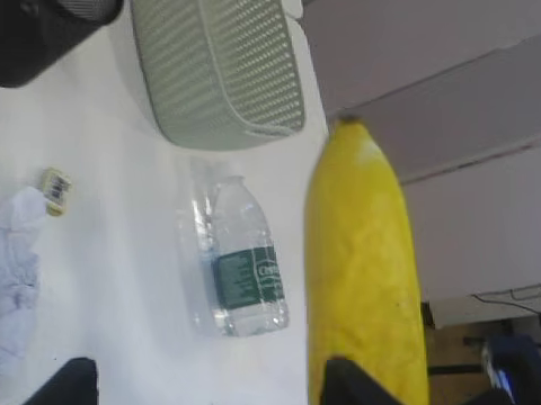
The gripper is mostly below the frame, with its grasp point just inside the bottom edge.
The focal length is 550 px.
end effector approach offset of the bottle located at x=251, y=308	14.0 inches.
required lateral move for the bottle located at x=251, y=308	Right.
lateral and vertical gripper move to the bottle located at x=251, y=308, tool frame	Right by 1.7 inches, down by 6.3 inches.
